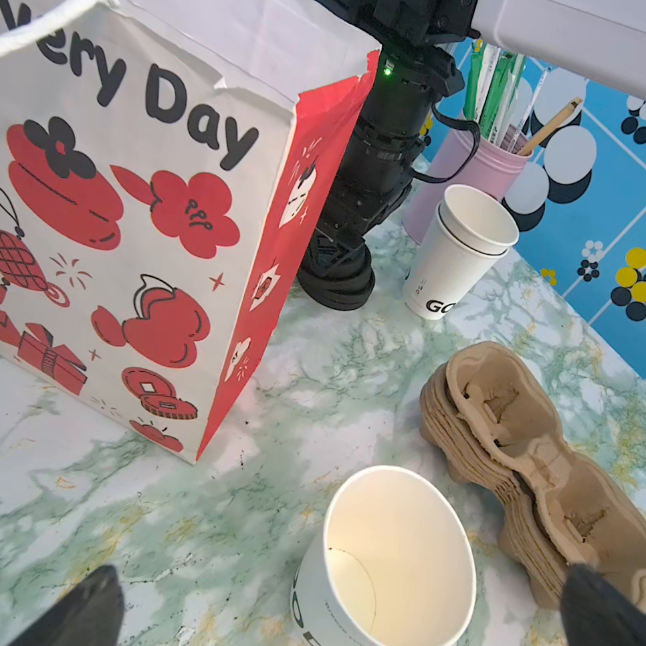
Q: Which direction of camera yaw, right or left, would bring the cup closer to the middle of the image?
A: right
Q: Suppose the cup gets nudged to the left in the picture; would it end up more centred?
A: yes
